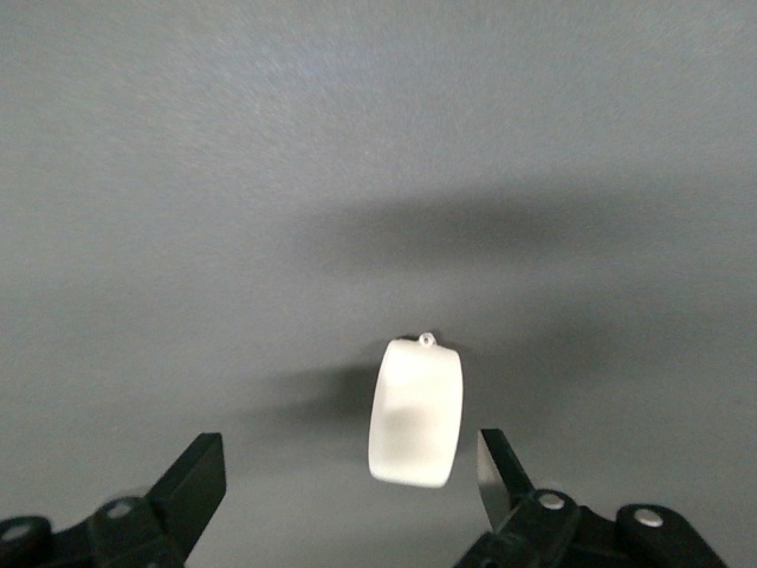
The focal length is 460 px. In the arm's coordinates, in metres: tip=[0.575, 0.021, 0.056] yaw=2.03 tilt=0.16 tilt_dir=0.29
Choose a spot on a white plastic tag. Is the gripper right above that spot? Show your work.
White plastic tag: at (413, 413)
Where the gripper would land: (363, 387)
Offset right in the image: about 0.022 m
Offset up in the image: about 0.002 m
Image right, in the arm's axes = (cos(yaw), sin(yaw)) = (cos(2.03), sin(2.03)) = (-0.443, 0.896)
Image up, in the arm's axes = (-sin(yaw), cos(yaw)) = (-0.896, -0.443)
Move = offset right * image right + offset up * image up = 0.022 * (-0.443, 0.896) + 0.002 * (-0.896, -0.443) = (-0.012, 0.019) m
New position = tip + move = (0.575, 0.021) + (-0.012, 0.019) = (0.563, 0.040) m
Length of the move = sqrt((-0.012)^2 + 0.019^2) = 0.022 m
Lined up (within 0.02 m)? 0.022 >= 0.02, so no
